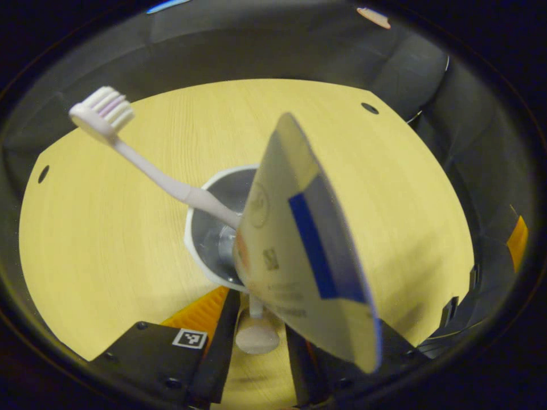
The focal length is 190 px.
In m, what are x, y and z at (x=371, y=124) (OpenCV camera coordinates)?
(0.234, -0.211, 0.345)

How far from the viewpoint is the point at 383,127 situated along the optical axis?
0.355 meters

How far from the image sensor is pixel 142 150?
0.774 ft

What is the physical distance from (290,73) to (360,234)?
1.618 ft

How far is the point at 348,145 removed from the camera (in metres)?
0.295

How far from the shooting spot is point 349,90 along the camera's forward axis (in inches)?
16.60

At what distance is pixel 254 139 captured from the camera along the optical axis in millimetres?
269

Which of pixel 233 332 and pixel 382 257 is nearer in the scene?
pixel 233 332

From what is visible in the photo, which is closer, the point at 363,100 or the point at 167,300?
the point at 167,300

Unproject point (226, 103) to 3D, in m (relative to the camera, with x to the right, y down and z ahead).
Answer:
(-0.087, -0.230, 0.303)

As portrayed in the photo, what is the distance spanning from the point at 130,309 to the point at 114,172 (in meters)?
0.243

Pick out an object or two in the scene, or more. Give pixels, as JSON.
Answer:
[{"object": "white cup", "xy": [208, 228]}, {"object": "toothbrush", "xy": [146, 165]}, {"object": "worktop", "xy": [89, 256]}]

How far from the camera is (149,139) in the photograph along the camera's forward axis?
24.7cm

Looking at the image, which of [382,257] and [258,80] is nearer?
[382,257]

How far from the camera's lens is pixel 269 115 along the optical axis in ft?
0.981

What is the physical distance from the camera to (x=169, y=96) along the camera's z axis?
0.998 ft

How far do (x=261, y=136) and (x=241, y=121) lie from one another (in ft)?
0.183

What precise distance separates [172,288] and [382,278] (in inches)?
10.84
